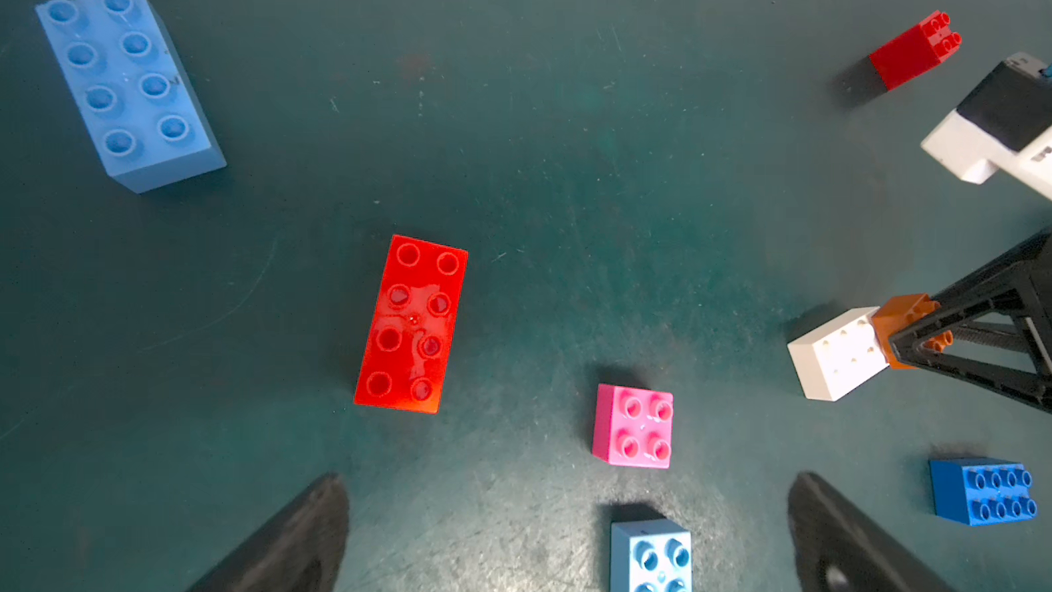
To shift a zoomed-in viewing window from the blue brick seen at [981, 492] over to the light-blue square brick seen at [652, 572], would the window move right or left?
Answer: Left
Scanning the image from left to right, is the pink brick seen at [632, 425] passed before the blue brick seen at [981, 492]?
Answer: Yes
